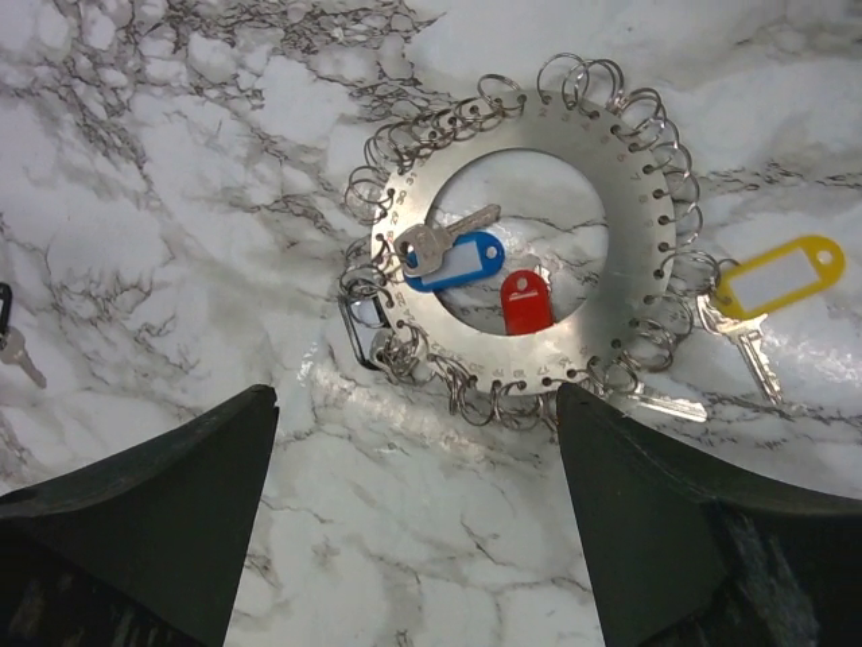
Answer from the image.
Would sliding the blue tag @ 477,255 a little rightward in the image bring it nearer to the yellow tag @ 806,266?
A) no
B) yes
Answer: B
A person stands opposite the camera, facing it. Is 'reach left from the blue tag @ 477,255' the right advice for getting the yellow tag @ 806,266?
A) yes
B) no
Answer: A
